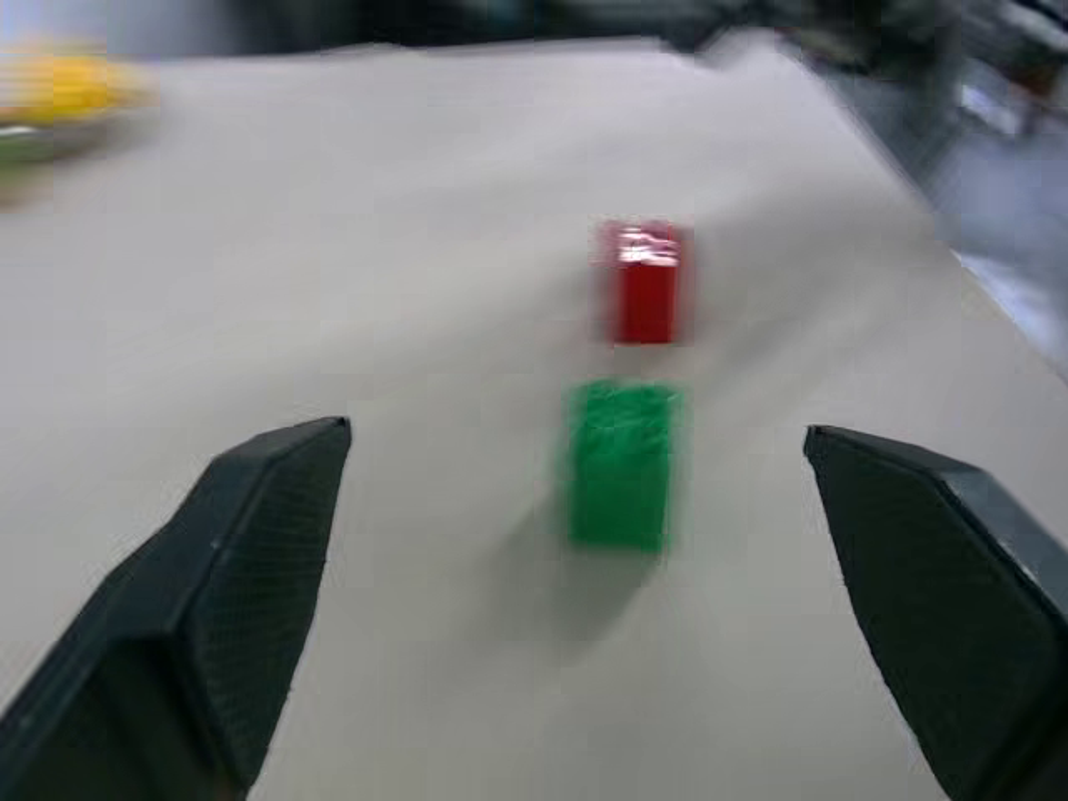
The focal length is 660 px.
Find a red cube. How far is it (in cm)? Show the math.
Position in the image: (646, 254)
Opposite edges: (645, 222), (645, 342)
Size in the image = 342 - 222 = 120 px
Real size ≈ 4.7 cm
Distance from the camera = focal length × real size / size in the image = 660 × 4.7 / 120 = 25.9 cm
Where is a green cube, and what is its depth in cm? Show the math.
Position in the image: (621, 451)
Opposite edges: (611, 546), (626, 387)
Size in the image = √((626 - 611)² + (546 - 387)²) = 160 px
Real size ≈ 4.4 cm
Distance from the camera = focal length × real size / size in the image = 660 × 4.4 / 160 = 18.2 cm
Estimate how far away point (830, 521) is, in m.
0.097
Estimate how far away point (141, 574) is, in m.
0.060
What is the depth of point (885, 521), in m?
0.080
